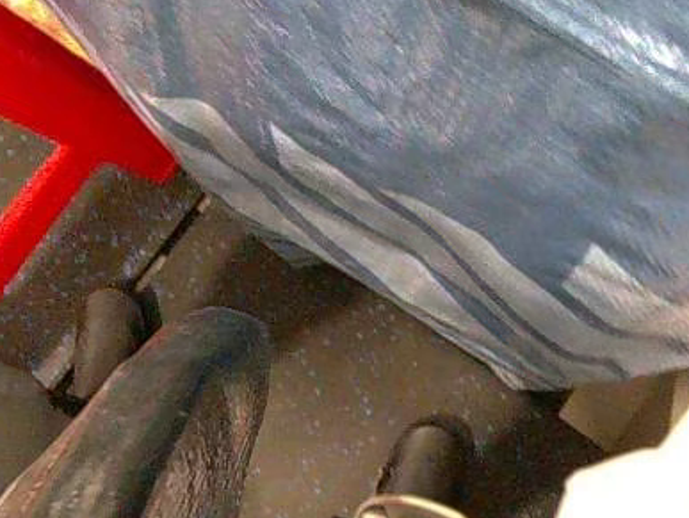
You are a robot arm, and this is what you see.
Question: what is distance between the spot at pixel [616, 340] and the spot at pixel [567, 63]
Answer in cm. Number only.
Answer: 17.1

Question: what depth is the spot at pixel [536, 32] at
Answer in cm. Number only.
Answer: 16.2

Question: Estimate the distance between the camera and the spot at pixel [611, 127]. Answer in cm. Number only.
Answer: 17.4

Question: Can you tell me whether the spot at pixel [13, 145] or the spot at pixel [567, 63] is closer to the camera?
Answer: spot at pixel [567, 63]

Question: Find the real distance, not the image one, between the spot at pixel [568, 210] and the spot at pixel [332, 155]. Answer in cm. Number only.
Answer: 10.3

